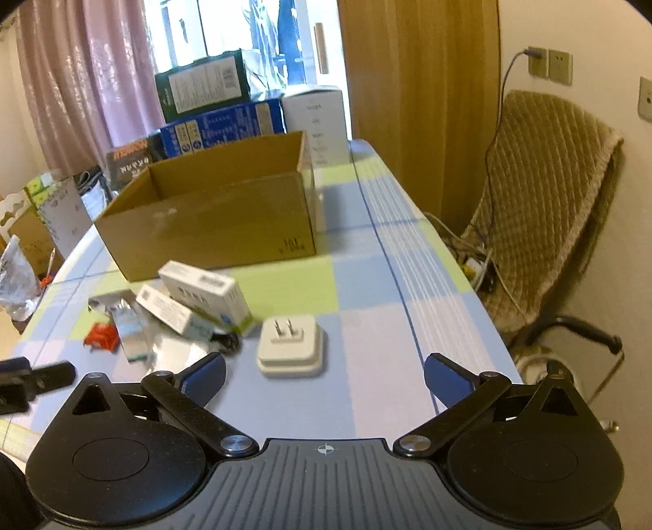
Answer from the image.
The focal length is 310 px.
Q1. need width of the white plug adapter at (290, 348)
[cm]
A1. Approximately 6.3 cm.

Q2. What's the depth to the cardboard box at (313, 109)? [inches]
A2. Close to 23.0 in.

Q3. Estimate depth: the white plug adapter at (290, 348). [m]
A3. The camera is 0.284 m from the white plug adapter at (290, 348).

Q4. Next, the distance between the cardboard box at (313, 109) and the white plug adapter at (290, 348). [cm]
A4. It's about 52.8 cm.

